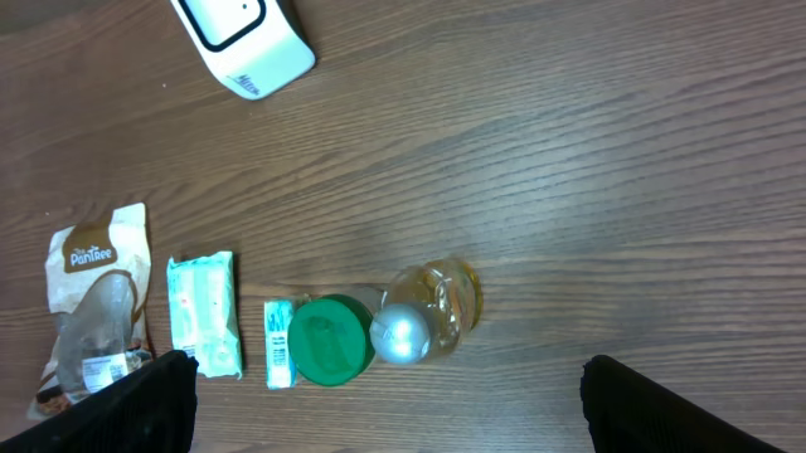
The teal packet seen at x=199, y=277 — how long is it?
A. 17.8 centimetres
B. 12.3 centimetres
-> B.
